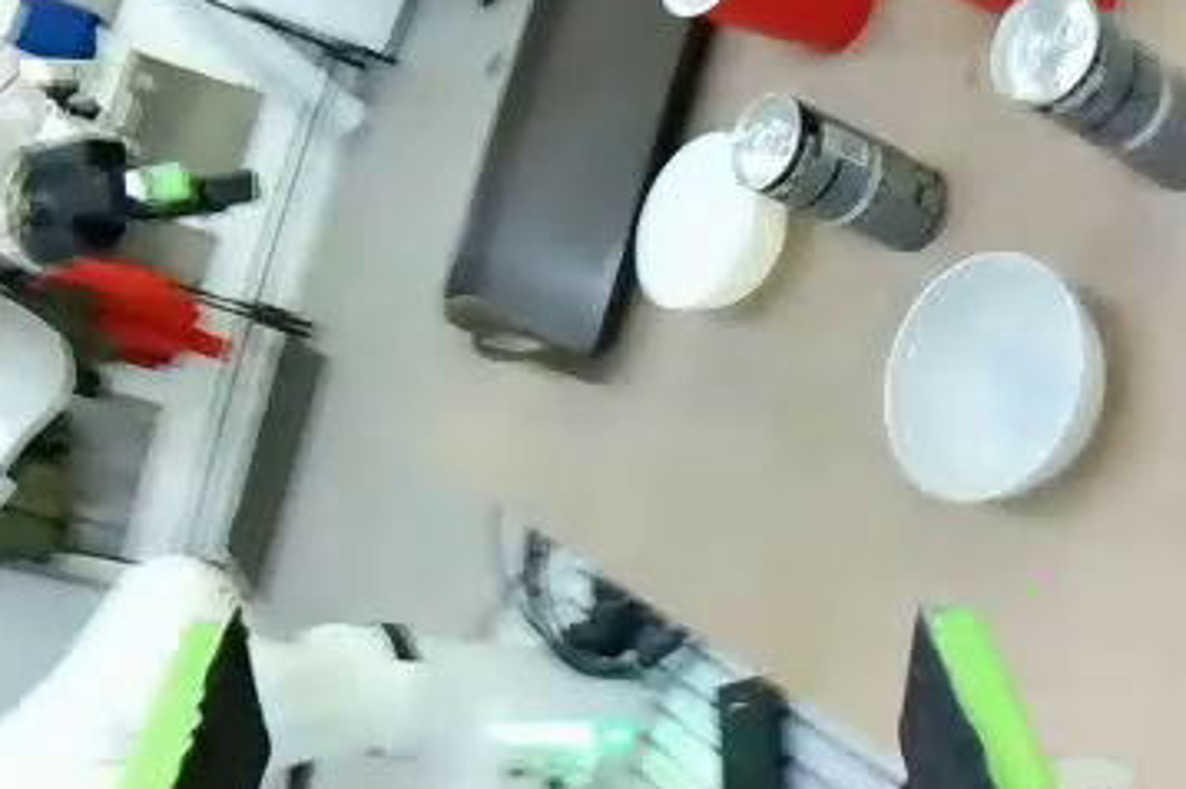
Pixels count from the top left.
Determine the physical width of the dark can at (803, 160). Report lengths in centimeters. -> 4.8cm
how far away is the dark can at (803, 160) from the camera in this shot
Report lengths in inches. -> 22.2in
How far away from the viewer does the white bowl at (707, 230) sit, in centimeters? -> 72.2cm
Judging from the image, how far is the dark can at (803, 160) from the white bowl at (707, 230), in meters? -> 0.162m
